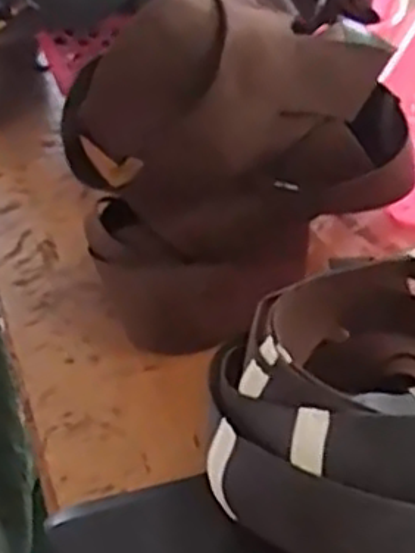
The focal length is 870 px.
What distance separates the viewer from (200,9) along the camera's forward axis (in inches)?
24.12

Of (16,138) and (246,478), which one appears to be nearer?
(246,478)

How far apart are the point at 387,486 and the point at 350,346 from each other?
163mm

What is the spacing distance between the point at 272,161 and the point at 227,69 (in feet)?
0.239

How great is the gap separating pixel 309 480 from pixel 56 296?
34.9 cm

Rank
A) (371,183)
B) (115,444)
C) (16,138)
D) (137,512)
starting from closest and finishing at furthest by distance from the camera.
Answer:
(137,512) < (115,444) < (371,183) < (16,138)

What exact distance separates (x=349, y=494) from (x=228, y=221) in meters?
0.256

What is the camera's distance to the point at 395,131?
70.0 cm

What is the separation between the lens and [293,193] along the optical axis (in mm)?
637

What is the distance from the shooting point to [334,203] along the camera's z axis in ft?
2.162

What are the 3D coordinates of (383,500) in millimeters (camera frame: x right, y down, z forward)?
(93, 118, 446)

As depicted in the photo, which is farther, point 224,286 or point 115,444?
point 224,286

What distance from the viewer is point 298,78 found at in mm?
628

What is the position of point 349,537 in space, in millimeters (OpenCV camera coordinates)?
(75, 138, 445)

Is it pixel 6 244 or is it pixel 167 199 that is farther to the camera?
pixel 6 244

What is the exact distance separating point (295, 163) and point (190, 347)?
0.534ft

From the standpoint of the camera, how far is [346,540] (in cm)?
44.6

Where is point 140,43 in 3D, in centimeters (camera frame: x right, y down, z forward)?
(-4.6, -15.8, 62.1)

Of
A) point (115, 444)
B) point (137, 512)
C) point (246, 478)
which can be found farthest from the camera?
point (115, 444)

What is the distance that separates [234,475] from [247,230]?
0.719 ft

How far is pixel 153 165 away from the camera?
639 mm

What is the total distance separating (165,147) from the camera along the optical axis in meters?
0.629

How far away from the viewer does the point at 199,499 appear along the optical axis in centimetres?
52.8
